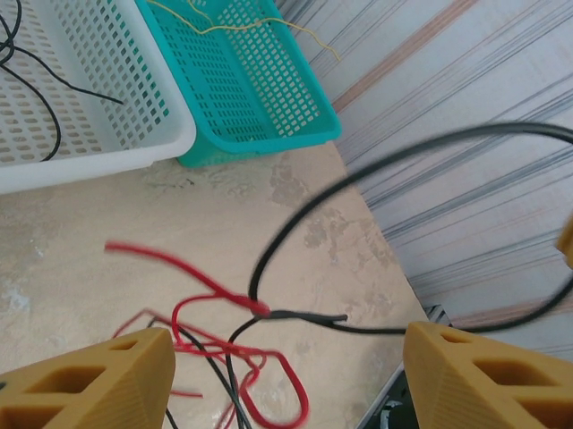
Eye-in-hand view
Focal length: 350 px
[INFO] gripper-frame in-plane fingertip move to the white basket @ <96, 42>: 0.20 metres to the left / 0.07 metres up
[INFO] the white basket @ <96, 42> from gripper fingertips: 0.41 metres
